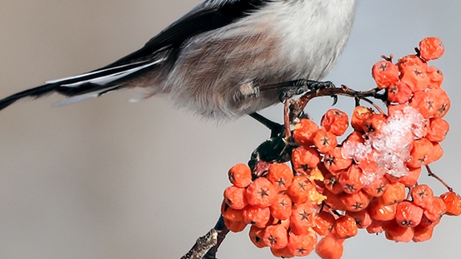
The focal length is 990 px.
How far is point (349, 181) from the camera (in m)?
0.287
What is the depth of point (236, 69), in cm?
42.4
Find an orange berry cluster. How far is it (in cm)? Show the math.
Location: (352, 170)
Endpoints: (252, 240), (450, 103)
Apparent size = √((450 − 252)² + (240 − 103)²) = 241 px
Actual size ≈ 7.1 cm
Depth = focal length × actual size ÷ apparent size = 990 × 7.1 ÷ 241 = 29.2 cm
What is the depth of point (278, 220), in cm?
29.2
